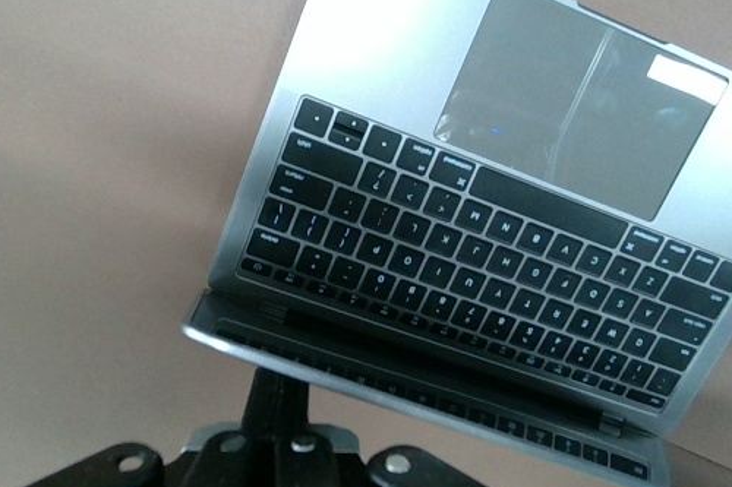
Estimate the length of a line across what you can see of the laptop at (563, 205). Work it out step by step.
Real size ≈ 21.6 cm
Edges: (478, 434), (630, 29)
Size in the image = √((630 − 478)² + (434 − 29)²) = 433 px
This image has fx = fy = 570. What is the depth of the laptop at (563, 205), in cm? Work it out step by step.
Distance = focal length × real size ÷ size in the image = 570 × 21.6 ÷ 433 = 28.4 cm
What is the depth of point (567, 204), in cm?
30.6
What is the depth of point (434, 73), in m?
0.286
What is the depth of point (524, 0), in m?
0.279
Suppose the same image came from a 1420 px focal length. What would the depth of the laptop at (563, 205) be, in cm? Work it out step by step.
Distance = focal length × real size ÷ size in the image = 1420 × 21.6 ÷ 433 = 70.8 cm
